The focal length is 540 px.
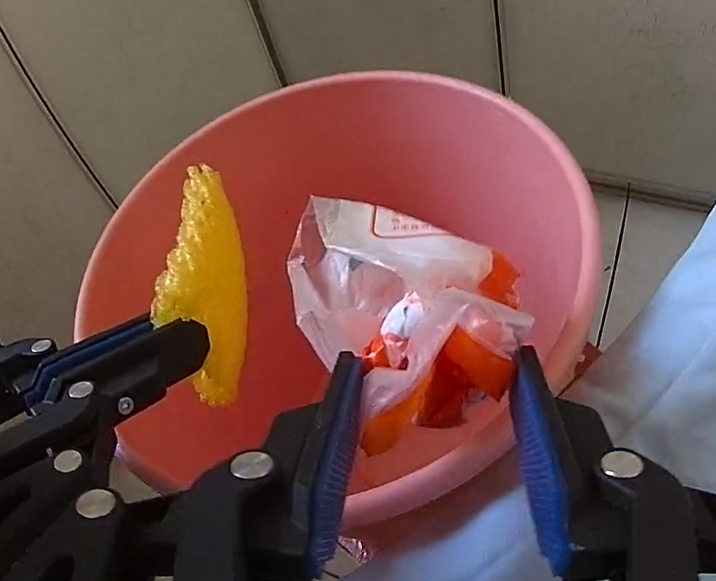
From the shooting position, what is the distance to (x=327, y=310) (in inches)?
5.68

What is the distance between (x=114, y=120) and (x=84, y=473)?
606mm

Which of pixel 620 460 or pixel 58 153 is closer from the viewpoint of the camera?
pixel 620 460

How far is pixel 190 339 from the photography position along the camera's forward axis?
161 mm

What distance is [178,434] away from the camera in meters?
0.230

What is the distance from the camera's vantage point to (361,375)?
12.0cm

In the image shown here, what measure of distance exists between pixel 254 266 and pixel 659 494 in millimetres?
288

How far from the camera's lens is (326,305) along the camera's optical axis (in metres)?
0.145

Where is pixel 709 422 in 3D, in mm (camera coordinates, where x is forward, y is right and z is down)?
(137, 106, 45)

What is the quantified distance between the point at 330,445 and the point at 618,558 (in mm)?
53

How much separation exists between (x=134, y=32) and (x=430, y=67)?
16.07 inches

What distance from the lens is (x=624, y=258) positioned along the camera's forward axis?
0.691 metres

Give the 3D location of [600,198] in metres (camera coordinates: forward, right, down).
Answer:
(0.749, 0.368, -0.137)

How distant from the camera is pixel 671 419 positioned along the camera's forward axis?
13.8cm

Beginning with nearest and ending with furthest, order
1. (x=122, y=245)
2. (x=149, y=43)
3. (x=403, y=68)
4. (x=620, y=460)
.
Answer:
1. (x=620, y=460)
2. (x=122, y=245)
3. (x=149, y=43)
4. (x=403, y=68)

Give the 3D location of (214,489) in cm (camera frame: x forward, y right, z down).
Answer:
(7.9, -2.3, 3.2)

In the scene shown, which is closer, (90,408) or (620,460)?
(620,460)

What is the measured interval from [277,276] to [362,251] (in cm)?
21.3

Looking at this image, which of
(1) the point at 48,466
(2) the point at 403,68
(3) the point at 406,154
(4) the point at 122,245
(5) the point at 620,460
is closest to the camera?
(5) the point at 620,460

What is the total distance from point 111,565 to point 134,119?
2.169 feet

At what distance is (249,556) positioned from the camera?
2.83 inches

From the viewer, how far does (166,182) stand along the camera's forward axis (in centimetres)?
26.6

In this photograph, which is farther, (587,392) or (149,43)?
(149,43)
